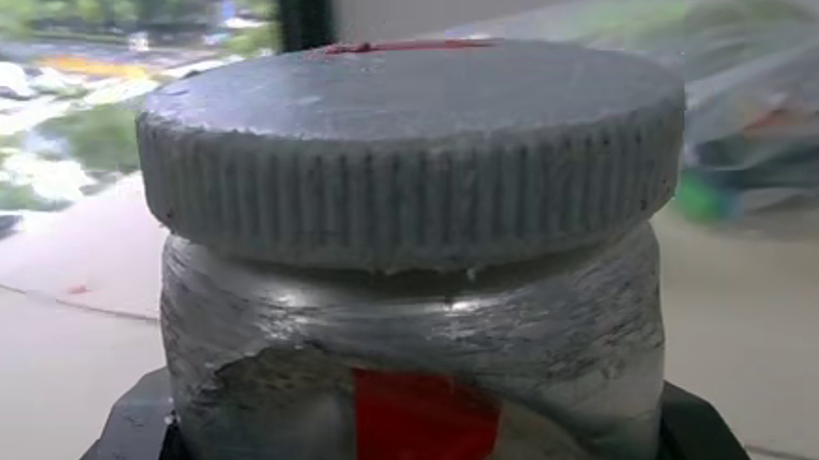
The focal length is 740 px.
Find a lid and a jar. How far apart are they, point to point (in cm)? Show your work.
Lid: at (477, 152), depth ≈ 5.4 cm
Jar: at (414, 318), depth ≈ 5.8 cm
Difference in the image plane ≈ 1.3 cm
Depth difference = 5.8 - 5.4 = 0.4 cm
Distance = √(difference in the image plane² + depth difference²) = √(1.3² + 0.4²) = 1.4 cm
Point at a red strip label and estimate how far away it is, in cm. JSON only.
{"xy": [423, 431], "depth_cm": 6.0}
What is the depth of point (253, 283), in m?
0.061
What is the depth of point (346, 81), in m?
0.070
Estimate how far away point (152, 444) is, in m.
0.073
